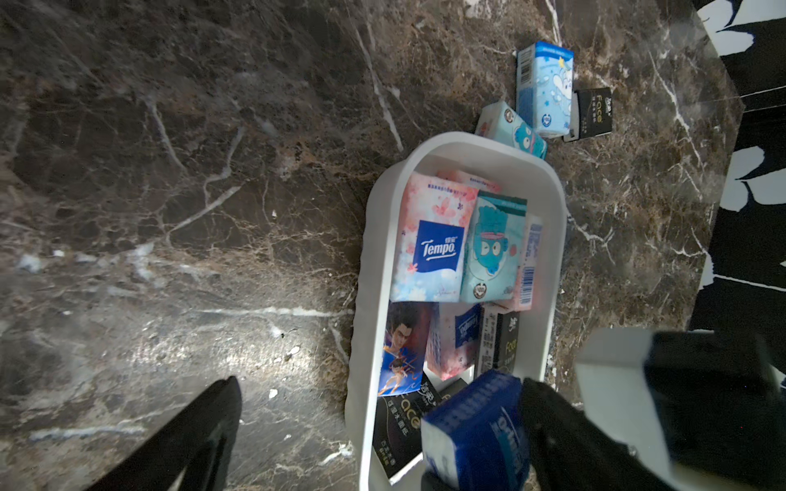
**Question:** If both were identical tools, which would look smaller to this wrist camera, the light-blue cartoon pack near <544, 72> or the blue Tempo pack near <470, 452>?
**Answer:** The light-blue cartoon pack

**Question:** Is the pixel column number of the light-blue cartoon pack near <544, 72> higher than that of the image's centre column?
**Answer:** Yes

